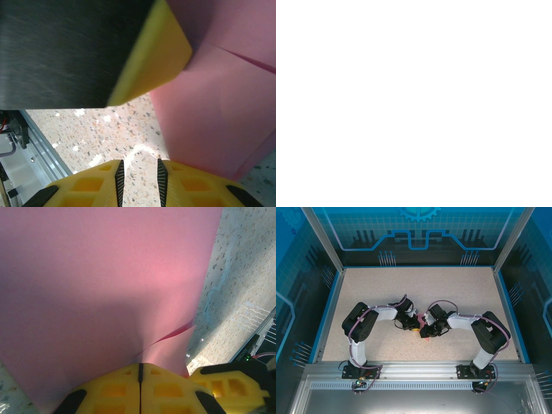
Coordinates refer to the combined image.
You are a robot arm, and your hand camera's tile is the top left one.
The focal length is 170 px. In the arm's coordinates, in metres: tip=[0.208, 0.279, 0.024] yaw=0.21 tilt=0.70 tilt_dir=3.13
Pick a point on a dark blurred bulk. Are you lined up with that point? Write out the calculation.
Dark blurred bulk: at (56, 51)
Where the gripper would land if it went straight down: (158, 153)
Error right in the picture ≈ 0.005 m, after correcting for the viewing angle (in raw pixels, the point is left of the landing spot)
Error up in the picture ≈ 0.062 m
Picture right, in the arm's axes = (cos(yaw), sin(yaw)) = (cos(0.21), sin(0.21)) = (0.978, 0.208)
Picture up, in the arm's axes = (-sin(yaw), cos(yaw)) = (-0.208, 0.978)
Move = error right × picture right + error up × picture up = 0.005 × (0.978, 0.208) + 0.062 × (-0.208, 0.978) = (-0.008, 0.062) m
New position = tip + move = (0.208, 0.279) + (-0.008, 0.062) = (0.200, 0.341) m
Distance to move = √((-0.008)² + 0.062²) = 0.063 m
Lined up (within 0.02 m)? 0.063 ≥ 0.02, so no
